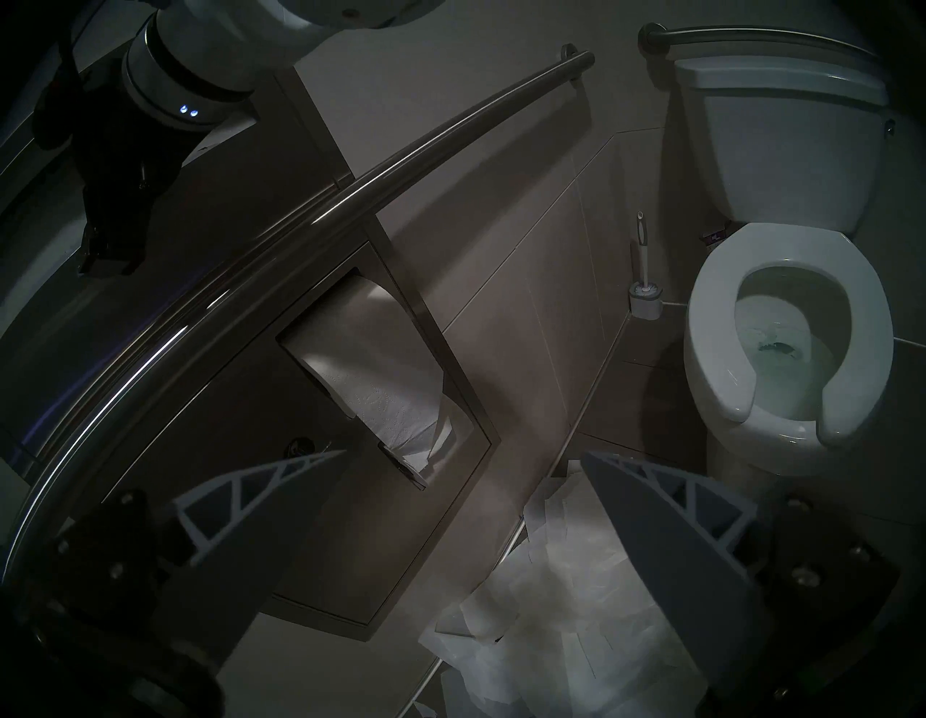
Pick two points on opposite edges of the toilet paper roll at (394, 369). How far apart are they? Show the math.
True size ≈ 12.5 cm
Endpoints: (348, 414), (424, 341)
Apparent size = √((424 - 348)² + (414 - 341)²) = 105 px
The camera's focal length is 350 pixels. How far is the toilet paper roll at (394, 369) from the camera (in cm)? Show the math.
Depth = focal length · true size / apparent size = 350 · 12.5 / 105 = 41.7 cm
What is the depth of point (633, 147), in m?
0.917
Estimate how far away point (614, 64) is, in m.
0.776
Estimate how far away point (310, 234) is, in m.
0.300
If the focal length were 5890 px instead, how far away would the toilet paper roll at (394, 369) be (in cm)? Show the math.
Depth = focal length · true size / apparent size = 5890 · 12.5 / 105 = 701.2 cm
